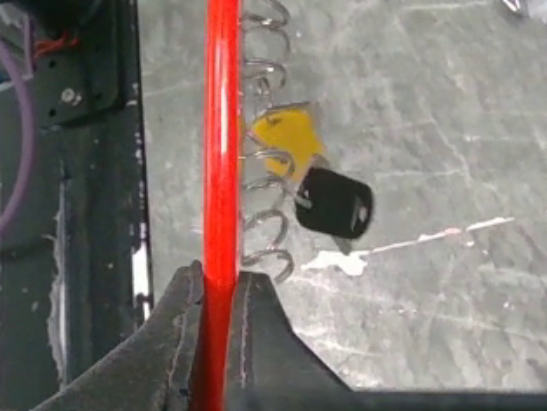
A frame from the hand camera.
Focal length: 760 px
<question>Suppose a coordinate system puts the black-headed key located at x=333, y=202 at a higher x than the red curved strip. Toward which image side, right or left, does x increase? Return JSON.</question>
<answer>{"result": "right"}</answer>
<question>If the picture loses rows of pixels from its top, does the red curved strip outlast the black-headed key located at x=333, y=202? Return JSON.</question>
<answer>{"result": "no"}</answer>
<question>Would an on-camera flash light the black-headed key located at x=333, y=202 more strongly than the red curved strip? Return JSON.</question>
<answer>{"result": "no"}</answer>
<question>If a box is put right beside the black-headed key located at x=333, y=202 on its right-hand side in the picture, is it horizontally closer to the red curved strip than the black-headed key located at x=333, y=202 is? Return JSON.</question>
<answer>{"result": "no"}</answer>
